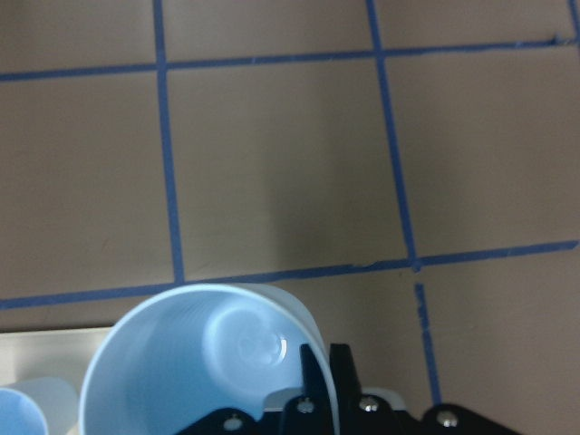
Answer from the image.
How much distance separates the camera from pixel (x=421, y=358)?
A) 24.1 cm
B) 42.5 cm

B

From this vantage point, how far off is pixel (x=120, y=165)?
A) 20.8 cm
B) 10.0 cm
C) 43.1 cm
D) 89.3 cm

C

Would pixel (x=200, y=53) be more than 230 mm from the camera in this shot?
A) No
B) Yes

B

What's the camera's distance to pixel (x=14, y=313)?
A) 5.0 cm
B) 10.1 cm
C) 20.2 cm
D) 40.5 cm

D

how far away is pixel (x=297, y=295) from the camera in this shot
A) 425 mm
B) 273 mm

A

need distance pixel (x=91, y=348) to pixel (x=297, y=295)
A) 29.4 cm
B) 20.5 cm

B

